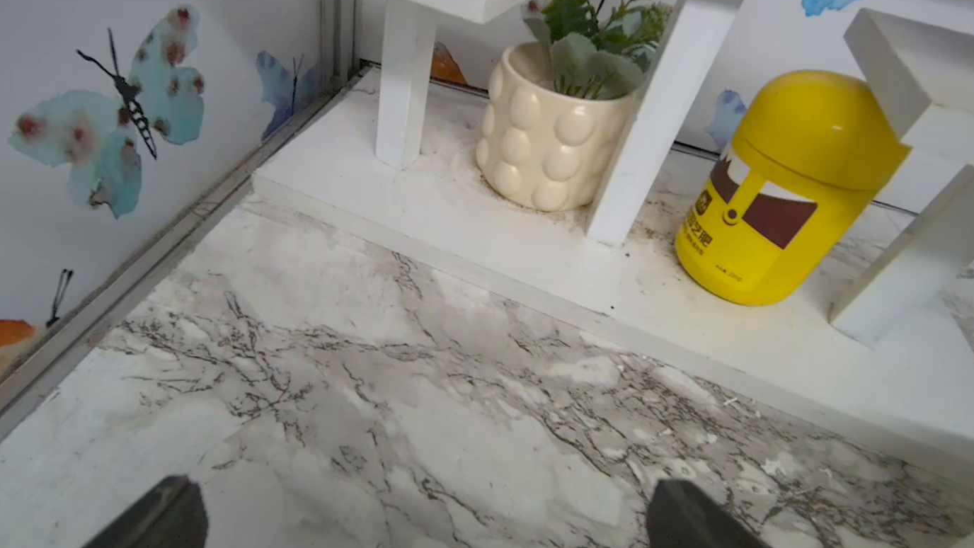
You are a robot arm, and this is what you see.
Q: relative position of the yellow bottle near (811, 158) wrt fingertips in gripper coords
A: right by 19.1 cm, up by 1.2 cm, forward by 16.2 cm
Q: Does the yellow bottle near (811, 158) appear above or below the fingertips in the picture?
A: above
